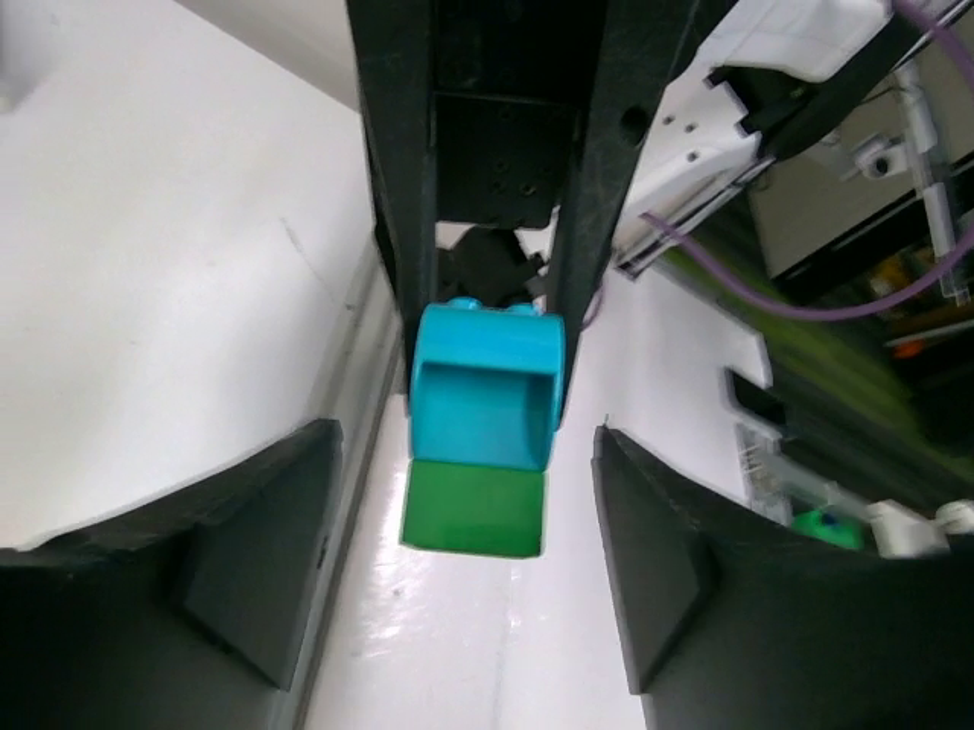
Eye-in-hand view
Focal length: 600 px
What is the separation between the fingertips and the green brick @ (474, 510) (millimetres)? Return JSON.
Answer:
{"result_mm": 22}
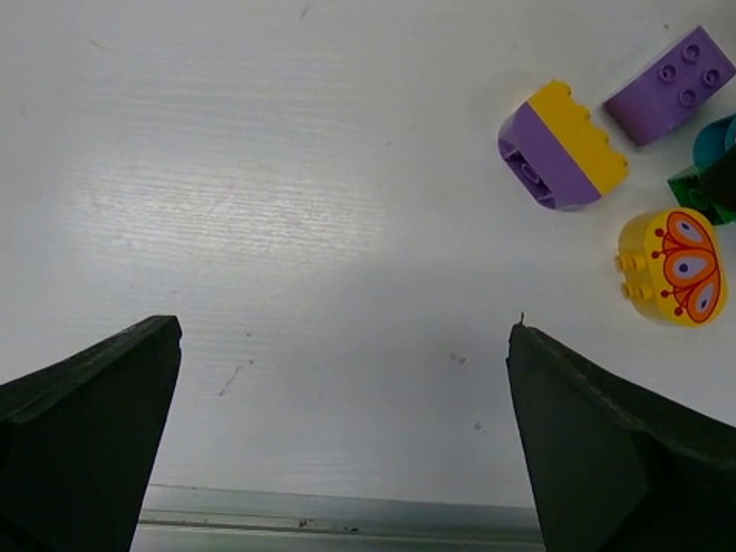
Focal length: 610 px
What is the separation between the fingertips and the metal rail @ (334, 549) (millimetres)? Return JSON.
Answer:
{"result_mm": 246}
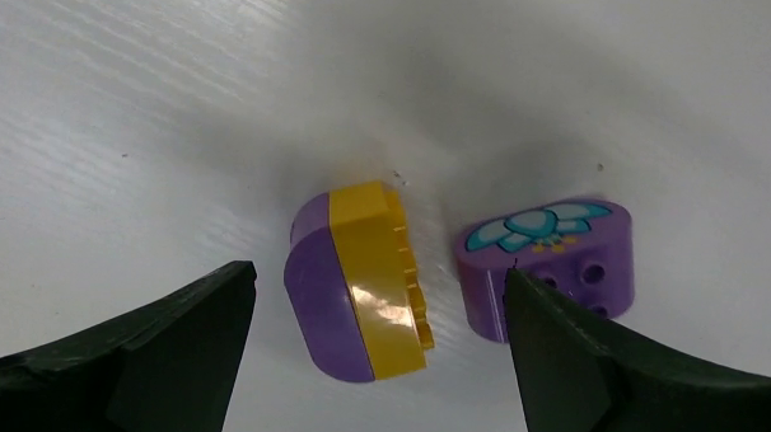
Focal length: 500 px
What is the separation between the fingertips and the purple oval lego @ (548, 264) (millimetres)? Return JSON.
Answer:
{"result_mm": 58}
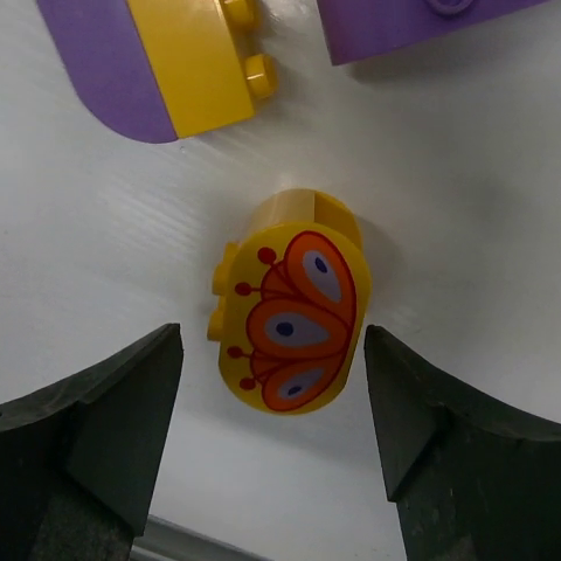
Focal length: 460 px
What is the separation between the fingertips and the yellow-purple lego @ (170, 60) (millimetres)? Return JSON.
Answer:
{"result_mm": 86}
